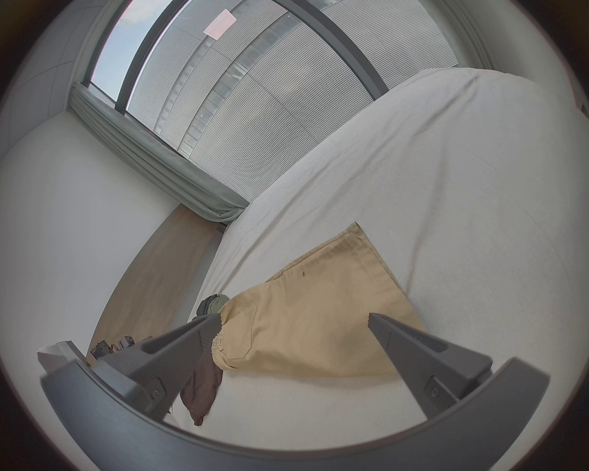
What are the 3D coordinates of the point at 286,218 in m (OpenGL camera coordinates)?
(-0.028, 0.064, -0.580)

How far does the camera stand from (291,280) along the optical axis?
1.106 ft

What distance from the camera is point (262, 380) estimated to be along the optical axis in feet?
0.801

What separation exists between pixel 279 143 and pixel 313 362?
48.11 inches

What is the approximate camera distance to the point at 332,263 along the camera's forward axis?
0.973 ft

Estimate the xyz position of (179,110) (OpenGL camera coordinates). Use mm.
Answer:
(-866, 953, -839)

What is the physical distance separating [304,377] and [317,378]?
27 millimetres

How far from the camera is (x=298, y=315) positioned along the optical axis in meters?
0.263

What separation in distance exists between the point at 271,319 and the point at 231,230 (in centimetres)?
99.4

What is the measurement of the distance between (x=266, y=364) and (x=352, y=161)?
573mm

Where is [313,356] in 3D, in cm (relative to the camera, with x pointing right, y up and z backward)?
(2.6, -16.0, -18.0)

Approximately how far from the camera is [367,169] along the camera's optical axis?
1.275 ft

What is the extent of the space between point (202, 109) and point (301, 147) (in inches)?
31.03

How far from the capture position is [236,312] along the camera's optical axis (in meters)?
0.386

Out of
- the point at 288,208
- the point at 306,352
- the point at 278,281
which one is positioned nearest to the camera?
the point at 306,352

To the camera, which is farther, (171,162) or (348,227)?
(171,162)

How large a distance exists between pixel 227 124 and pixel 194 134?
0.986 ft

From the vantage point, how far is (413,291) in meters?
0.169

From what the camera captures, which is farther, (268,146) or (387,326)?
(268,146)

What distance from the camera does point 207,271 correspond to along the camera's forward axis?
3.546 feet

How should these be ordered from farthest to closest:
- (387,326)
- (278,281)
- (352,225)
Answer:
1. (278,281)
2. (352,225)
3. (387,326)

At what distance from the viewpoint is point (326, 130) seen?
984 mm
